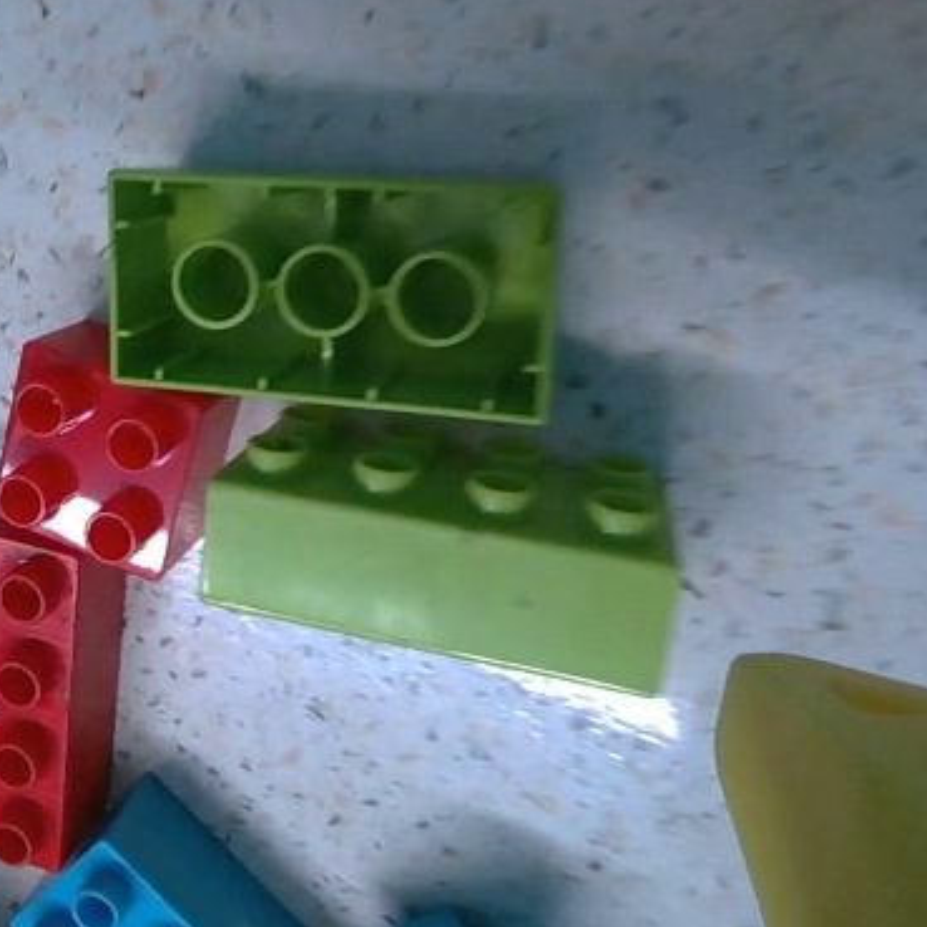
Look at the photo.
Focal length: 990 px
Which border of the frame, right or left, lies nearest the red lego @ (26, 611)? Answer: left
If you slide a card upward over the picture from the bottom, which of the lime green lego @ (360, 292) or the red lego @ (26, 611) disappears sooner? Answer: the red lego
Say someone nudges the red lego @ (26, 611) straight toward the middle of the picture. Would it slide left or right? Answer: right
